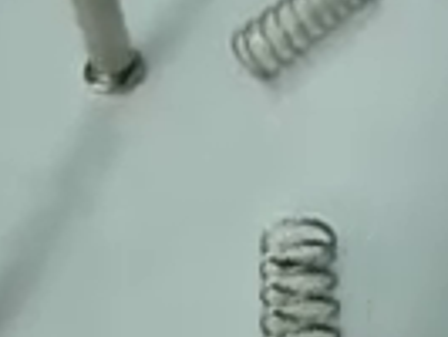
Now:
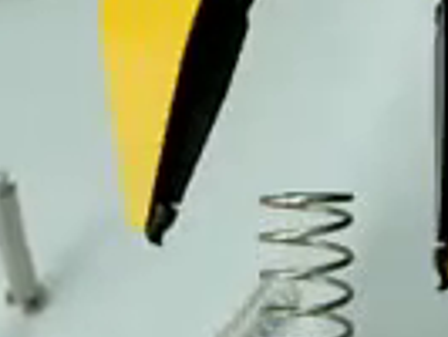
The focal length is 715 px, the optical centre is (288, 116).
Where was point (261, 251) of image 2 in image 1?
out of view
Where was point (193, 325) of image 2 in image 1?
out of view
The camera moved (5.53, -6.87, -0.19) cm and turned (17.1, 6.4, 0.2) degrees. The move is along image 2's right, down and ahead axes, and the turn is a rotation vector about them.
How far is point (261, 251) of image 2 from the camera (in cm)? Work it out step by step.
Match in image 1: out of view, so can't triangulate
Estimated depth ~ 29.6 cm
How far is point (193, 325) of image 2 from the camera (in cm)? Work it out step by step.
Match in image 1: out of view, so can't triangulate
Estimated depth ~ 25.5 cm
